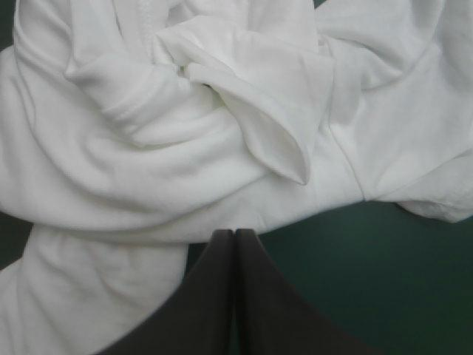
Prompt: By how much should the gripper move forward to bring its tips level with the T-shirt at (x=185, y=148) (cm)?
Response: 6 cm

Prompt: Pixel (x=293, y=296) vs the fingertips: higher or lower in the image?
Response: Lower

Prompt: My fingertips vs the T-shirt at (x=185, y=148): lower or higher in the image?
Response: Lower

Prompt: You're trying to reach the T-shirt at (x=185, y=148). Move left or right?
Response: Left

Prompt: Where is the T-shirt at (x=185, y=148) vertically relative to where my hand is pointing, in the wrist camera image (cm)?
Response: 2 cm up

